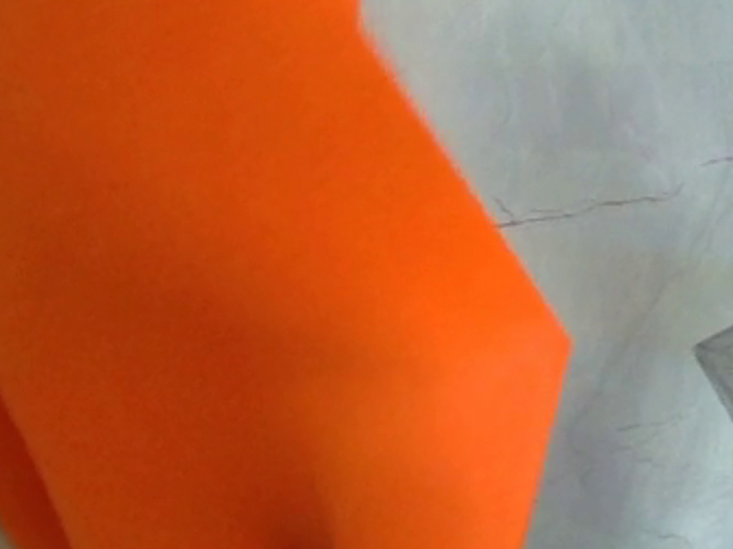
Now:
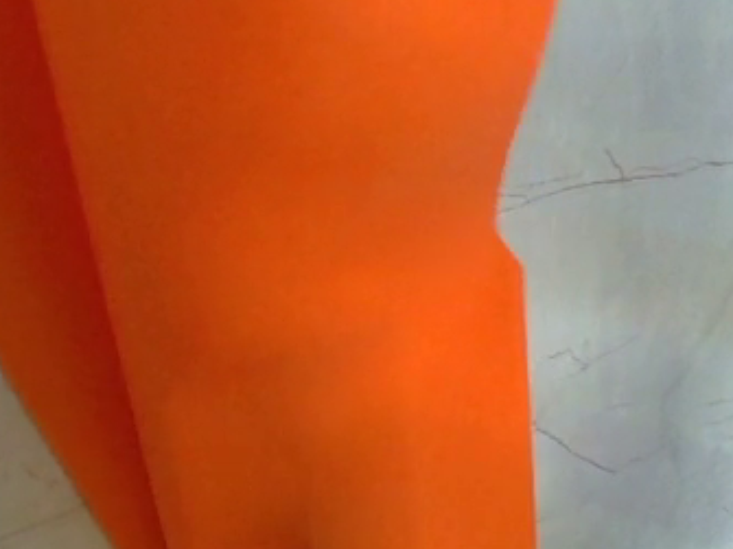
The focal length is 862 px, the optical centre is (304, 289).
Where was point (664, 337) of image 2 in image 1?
[566, 369]
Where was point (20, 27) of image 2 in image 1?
out of view
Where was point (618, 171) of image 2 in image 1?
[508, 216]
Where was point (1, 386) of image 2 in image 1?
out of view
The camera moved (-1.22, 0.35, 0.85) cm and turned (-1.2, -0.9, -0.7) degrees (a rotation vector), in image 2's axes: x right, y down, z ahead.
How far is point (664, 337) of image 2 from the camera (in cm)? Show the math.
Match in image 1: (566, 369)
Lens distortion: small
Corrected for the turn = (566, 369) rotated by (1.2, 0.9, 0.7) degrees = (579, 354)
Shift in x = 579 - 664 = -85 px
Pixels from centre = 579 - 304 = 275 px
Depth = (focal length * move right - pixels from centre * move ahead) / shift = (862 * (-1.22) - 275 * 0.85) / (-85) = (-1051.64 - 233.75) / (-85) = -1285.39 / (-85) = 15.1 cm
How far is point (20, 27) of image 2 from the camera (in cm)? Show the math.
Match in image 1: out of view, so can't triangulate
Estimated depth: about 6.4 cm
